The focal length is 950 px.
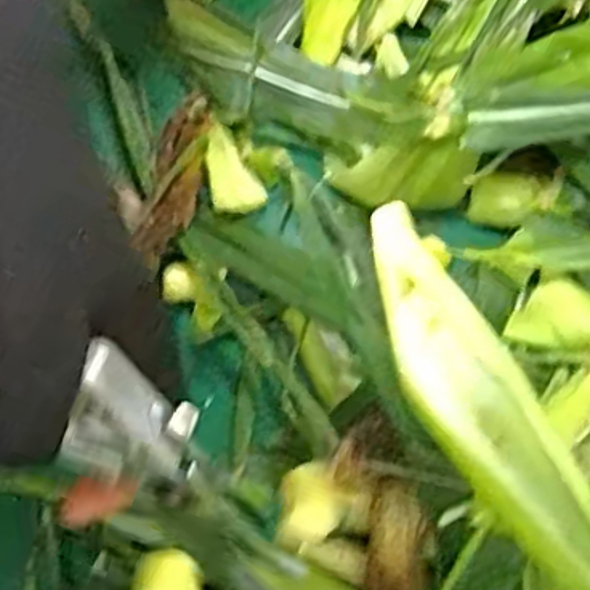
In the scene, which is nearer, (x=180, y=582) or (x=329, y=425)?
(x=180, y=582)

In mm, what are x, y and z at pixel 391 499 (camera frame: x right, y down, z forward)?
(42, 89, 416)

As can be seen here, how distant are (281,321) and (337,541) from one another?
0.353ft

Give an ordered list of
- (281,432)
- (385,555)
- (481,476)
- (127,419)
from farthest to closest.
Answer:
1. (281,432)
2. (385,555)
3. (481,476)
4. (127,419)

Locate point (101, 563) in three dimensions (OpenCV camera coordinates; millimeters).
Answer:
(-91, 127, 456)

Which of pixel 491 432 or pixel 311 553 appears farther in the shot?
pixel 311 553

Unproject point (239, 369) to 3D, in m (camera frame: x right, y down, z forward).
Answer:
(-0.027, 0.037, 0.472)

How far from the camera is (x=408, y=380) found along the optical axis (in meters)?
0.394

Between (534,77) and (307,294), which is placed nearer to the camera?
(534,77)

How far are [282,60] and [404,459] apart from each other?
212mm

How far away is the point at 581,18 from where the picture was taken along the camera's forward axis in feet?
1.339

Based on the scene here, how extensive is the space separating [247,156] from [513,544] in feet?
0.748

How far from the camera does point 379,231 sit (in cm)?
41.9

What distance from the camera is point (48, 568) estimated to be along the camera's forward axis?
45.7cm

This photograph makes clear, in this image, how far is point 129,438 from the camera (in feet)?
0.869

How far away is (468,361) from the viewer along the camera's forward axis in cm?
41.6

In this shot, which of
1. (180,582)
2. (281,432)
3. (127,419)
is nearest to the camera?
(127,419)

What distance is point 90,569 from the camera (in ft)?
1.492

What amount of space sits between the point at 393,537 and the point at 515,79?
20.7 centimetres

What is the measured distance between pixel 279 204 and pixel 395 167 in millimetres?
68

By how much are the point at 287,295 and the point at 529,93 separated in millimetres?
148

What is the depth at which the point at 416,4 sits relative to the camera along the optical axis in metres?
0.494

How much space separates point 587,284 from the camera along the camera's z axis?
41.4cm
